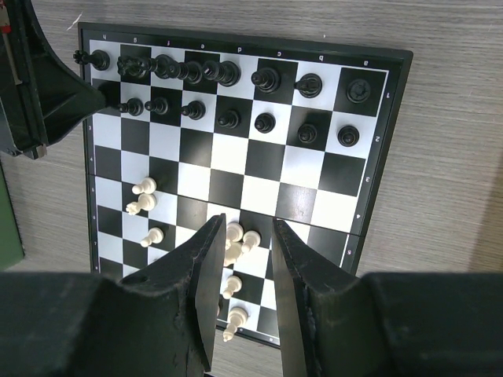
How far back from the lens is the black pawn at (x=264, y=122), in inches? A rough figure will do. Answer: Looks like 10in.
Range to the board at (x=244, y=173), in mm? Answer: The board at (x=244, y=173) sits about 266mm away.
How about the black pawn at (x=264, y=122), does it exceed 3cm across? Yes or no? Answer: No
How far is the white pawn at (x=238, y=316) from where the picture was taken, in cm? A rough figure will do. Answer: Looks like 30cm.
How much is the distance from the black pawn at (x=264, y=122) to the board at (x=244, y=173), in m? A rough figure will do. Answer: Around 0.05m.
